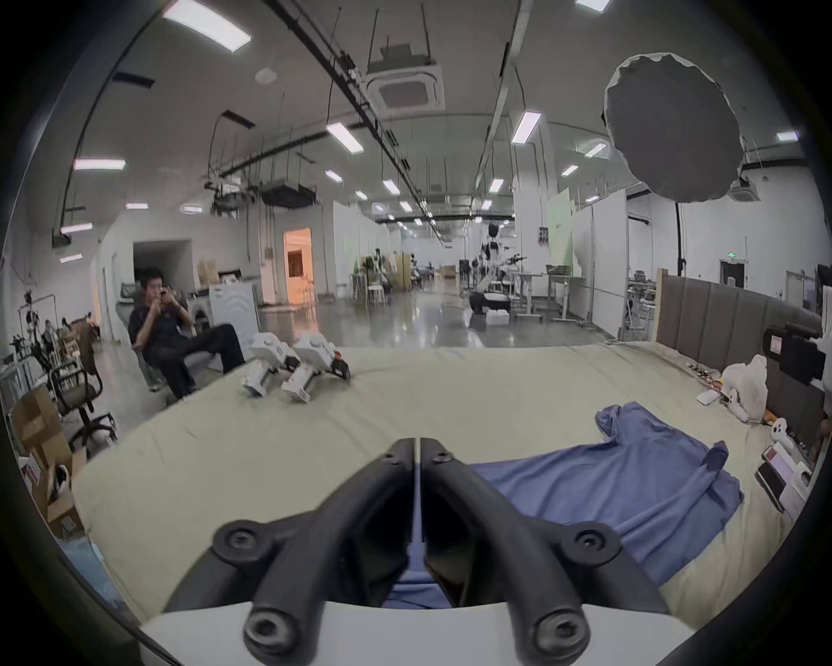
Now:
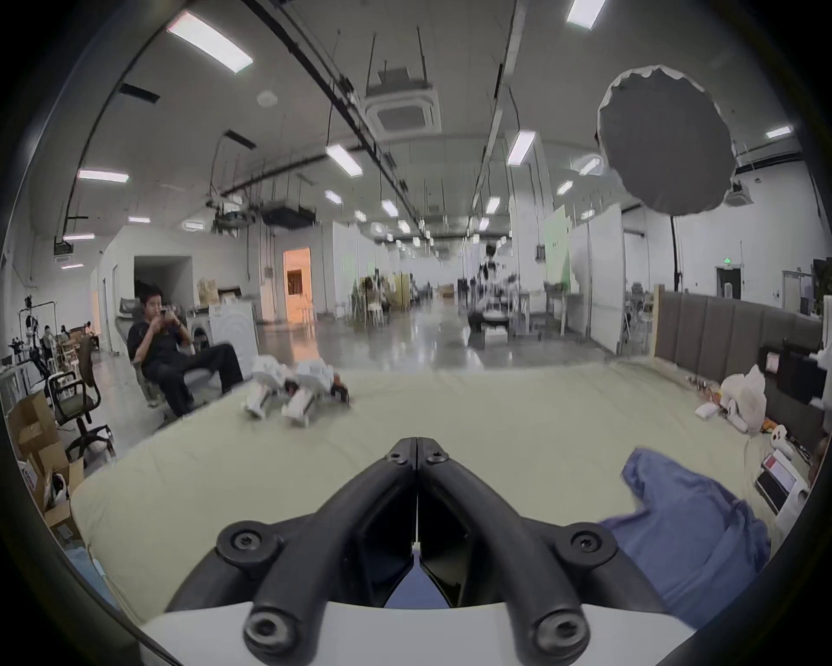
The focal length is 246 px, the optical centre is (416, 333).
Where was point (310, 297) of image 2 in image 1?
[311, 277]
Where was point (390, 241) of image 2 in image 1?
[392, 220]
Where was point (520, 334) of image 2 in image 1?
[522, 316]
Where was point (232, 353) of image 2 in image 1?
[233, 334]
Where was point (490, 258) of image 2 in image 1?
[492, 238]
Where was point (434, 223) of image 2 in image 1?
[436, 203]
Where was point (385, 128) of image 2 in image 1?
[386, 105]
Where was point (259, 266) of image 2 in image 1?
[259, 247]
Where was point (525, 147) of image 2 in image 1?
[530, 126]
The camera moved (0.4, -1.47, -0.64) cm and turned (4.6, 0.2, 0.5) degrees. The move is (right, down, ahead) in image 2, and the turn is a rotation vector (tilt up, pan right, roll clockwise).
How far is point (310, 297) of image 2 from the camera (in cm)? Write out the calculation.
In image 1: (311, 277)
Lens distortion: small
Corrected for the turn = (311, 277) rotated by (-4.6, -0.2, -0.5) degrees = (311, 298)
Parallax in x = 311 - 310 = 1 px, too small to triangulate
Depth ≈ 678.7 cm
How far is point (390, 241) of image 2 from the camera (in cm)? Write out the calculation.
In image 1: (392, 220)
Lens distortion: small
Corrected for the turn = (392, 220) rotated by (-4.6, -0.2, -0.5) degrees = (391, 243)
Parallax in y = 243 - 241 = 2 px, too small to triangulate
Depth ≈ 741.2 cm
